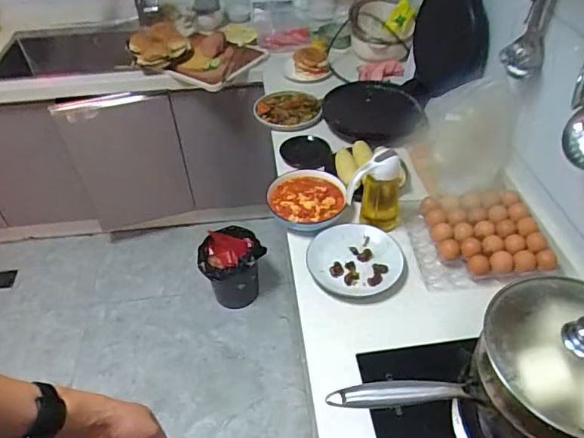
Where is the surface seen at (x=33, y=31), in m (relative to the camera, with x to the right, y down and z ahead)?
(-1.329, -0.964, 2.463)

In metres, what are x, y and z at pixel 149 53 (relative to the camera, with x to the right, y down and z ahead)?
(-0.544, -0.630, 1.831)

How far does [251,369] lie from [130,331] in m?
0.58

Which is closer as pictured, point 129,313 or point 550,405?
point 550,405

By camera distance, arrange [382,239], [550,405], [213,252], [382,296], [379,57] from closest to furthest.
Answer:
[550,405], [382,296], [382,239], [379,57], [213,252]

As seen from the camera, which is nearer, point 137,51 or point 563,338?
point 563,338

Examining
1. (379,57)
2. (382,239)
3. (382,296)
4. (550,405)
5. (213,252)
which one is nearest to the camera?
(550,405)

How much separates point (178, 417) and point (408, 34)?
167.8cm

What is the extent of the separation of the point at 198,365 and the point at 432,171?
4.147 ft

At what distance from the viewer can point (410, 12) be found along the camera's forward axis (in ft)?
5.85

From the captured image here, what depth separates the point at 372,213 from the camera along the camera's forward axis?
1.19 m

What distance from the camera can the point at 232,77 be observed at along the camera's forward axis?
1.91m

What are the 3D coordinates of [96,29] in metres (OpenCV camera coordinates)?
(-0.921, -0.889, 2.253)

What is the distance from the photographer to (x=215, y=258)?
2013 mm

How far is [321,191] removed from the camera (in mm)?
1205

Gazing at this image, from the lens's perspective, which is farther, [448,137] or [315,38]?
[315,38]

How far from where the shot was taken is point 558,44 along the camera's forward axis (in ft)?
3.40

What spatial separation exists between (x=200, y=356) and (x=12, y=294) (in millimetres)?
1053

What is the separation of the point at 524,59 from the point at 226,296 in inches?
59.05

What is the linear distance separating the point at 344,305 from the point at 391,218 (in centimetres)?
31.2

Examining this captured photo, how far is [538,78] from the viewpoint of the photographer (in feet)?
3.60

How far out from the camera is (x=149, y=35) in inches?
73.71

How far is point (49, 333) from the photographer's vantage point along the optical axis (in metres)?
2.19
